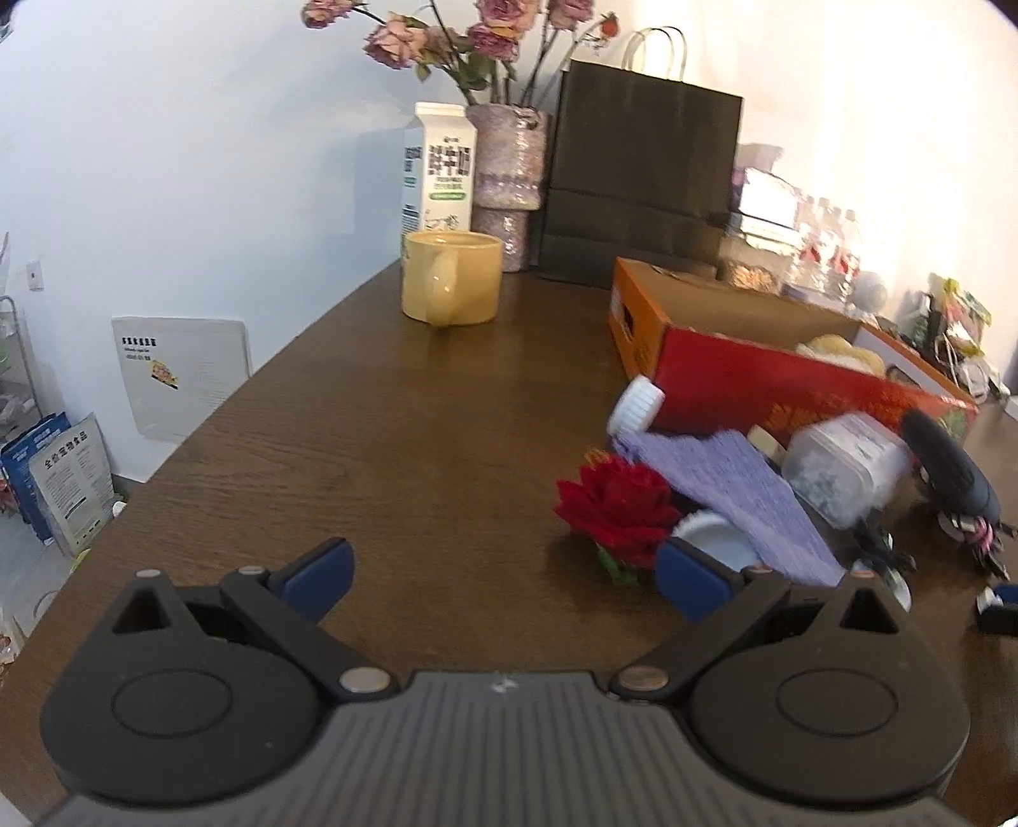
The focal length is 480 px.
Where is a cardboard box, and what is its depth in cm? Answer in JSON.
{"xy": [716, 345], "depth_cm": 26.7}
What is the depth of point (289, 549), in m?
0.185
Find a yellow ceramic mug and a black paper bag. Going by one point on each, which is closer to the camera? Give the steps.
Yellow ceramic mug: pixel (450, 271), depth: about 37.6 cm
Black paper bag: pixel (644, 150), depth: about 55.2 cm
Compare the depths: 37.6 < 55.2
Closer to the camera: yellow ceramic mug
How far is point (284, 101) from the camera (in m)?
0.618
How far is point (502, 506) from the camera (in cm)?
22.7
